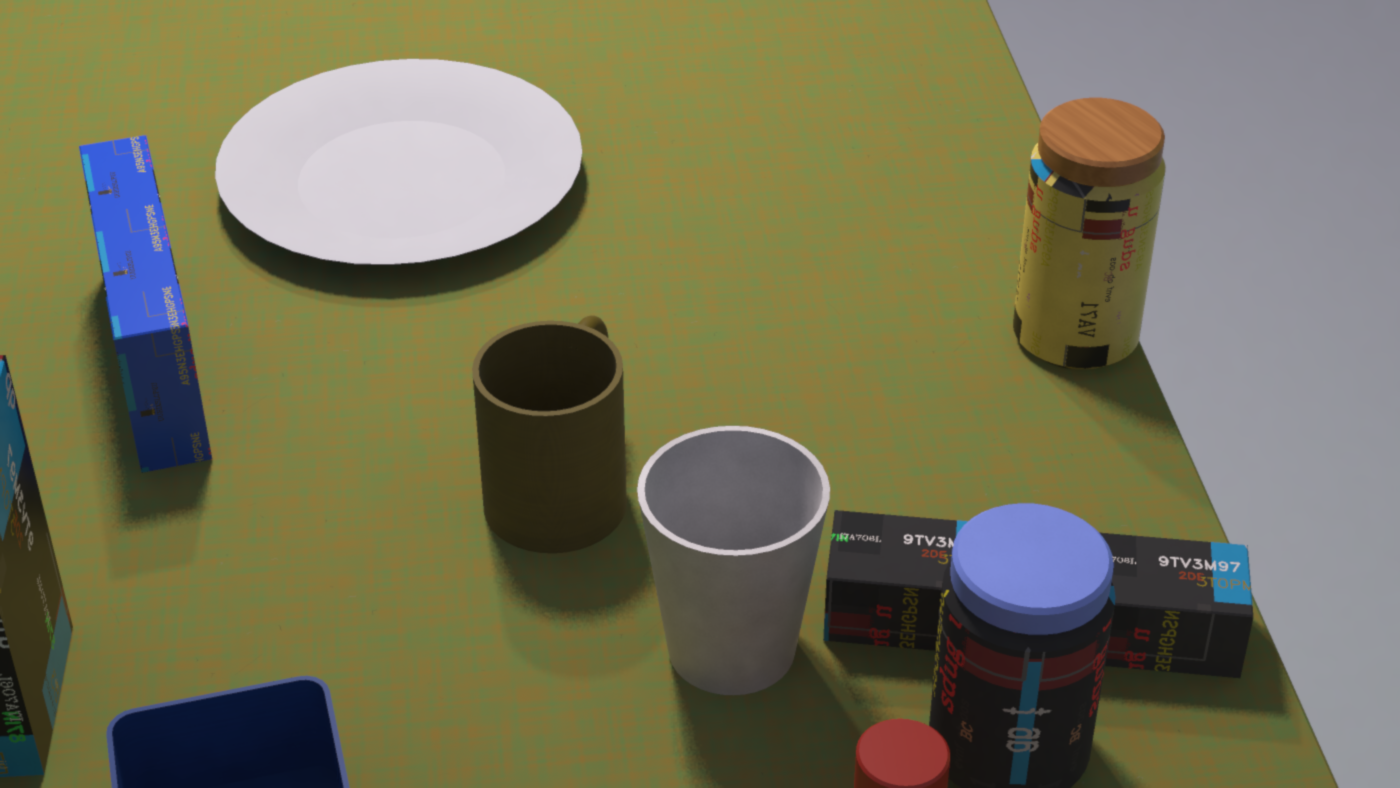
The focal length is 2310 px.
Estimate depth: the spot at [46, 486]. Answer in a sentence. Relative to the camera, the spot at [46, 486] sits at a depth of 3.7 ft.
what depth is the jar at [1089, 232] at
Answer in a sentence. The z-distance from the camera to the jar at [1089, 232] is 3.8 ft.
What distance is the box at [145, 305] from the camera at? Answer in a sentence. The image puts the box at [145, 305] at a depth of 3.6 ft.
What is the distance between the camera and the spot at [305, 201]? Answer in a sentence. The camera's distance to the spot at [305, 201] comes out to 4.3 ft.
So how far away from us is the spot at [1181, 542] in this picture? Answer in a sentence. The range from the camera to the spot at [1181, 542] is 3.4 ft.
